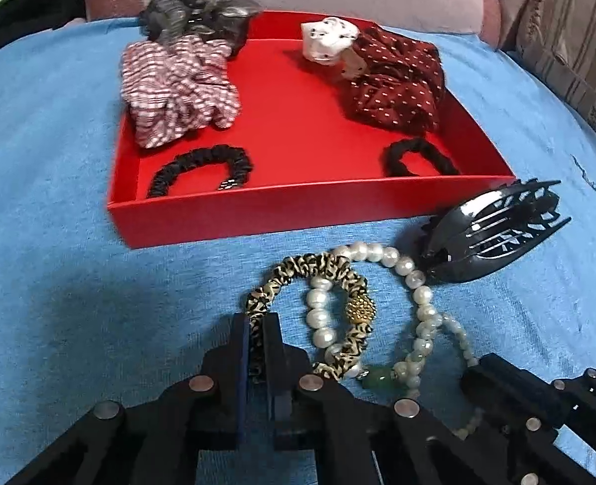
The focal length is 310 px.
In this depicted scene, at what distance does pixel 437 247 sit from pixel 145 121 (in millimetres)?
156

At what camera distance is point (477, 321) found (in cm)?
14.4

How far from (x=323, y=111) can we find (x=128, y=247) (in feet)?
0.529

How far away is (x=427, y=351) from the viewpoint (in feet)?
0.420

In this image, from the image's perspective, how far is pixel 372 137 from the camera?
0.667ft

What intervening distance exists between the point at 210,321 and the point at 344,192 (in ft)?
0.269

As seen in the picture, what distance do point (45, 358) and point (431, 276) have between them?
0.643ft

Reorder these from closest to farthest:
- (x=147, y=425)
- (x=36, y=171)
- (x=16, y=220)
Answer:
(x=147, y=425) → (x=16, y=220) → (x=36, y=171)

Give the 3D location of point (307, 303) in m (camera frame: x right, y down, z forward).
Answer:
(0.005, 0.026, 0.133)

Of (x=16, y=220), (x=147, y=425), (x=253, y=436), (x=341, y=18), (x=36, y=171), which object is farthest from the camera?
(x=341, y=18)

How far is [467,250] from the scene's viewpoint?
14.2 centimetres

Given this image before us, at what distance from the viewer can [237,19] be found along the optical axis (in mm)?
202

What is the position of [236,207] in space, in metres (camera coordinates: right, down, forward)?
(-0.026, -0.015, 0.128)

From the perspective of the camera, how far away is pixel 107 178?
0.152 m

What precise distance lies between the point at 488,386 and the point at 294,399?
100 millimetres

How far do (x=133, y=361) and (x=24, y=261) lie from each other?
3.41 inches

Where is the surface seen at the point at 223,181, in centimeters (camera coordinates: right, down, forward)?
(-3.9, -3.2, 15.8)

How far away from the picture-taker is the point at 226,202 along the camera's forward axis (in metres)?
0.124

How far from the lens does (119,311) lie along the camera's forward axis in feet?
0.383

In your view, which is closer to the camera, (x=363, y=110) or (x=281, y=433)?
(x=281, y=433)

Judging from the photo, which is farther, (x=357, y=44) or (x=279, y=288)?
(x=357, y=44)

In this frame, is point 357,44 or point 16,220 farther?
point 357,44

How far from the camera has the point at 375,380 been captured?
0.116 metres
